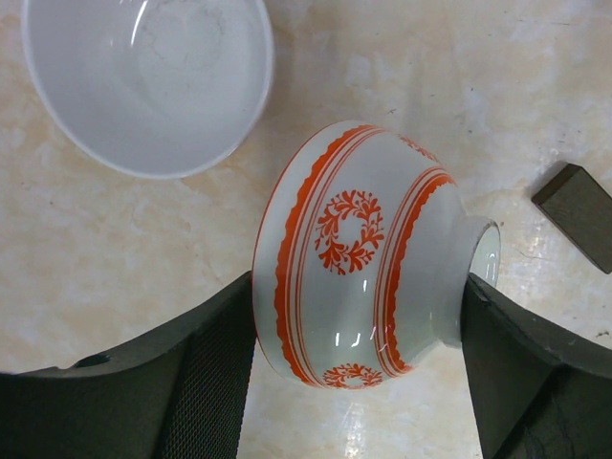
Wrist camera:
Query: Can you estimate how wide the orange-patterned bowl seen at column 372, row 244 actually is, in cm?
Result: 7.1 cm.
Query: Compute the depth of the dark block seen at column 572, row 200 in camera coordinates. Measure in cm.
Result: 22.1 cm.
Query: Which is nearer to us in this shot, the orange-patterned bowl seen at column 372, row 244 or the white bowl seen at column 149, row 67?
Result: The orange-patterned bowl.
